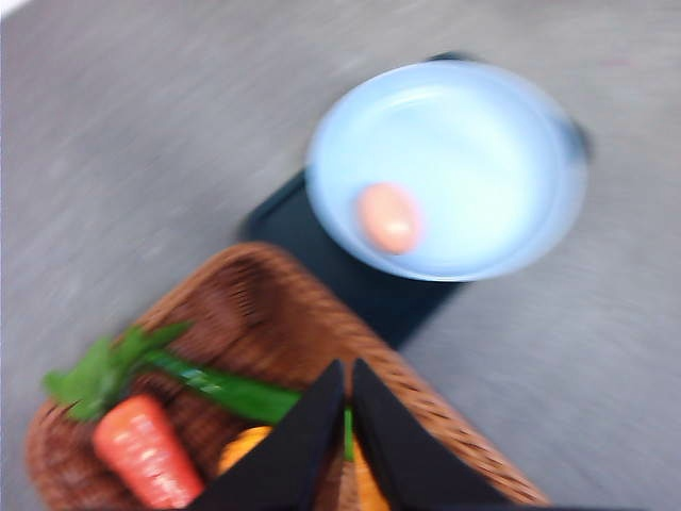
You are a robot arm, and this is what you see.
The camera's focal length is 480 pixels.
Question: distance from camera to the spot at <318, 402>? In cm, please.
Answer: Approx. 10.1cm.

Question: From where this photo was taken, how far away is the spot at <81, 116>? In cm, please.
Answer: Approx. 48.0cm.

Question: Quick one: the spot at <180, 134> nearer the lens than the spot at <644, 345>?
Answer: No.

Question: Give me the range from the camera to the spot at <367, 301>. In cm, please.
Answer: Approx. 37.5cm.

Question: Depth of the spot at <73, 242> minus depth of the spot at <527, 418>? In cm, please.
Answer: Approx. 8.6cm.

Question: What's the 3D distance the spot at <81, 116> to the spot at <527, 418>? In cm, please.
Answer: Approx. 48.4cm.

